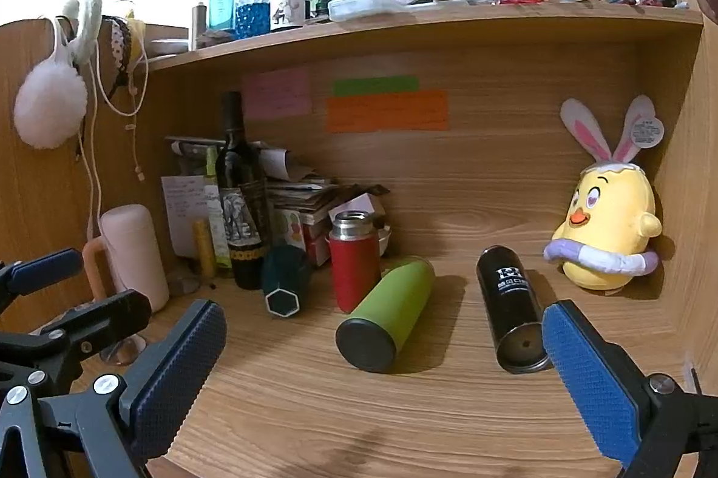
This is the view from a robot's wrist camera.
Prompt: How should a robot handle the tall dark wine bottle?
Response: Grip it firmly but gently and keep it upright, since it looks like breakable glass.

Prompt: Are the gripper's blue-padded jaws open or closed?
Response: They are open.

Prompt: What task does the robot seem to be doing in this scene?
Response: It seems to be getting ready to pick up or stand up one of the cups lying on the wooden surface.

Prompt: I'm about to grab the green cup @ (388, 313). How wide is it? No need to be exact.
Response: 0.06 meters

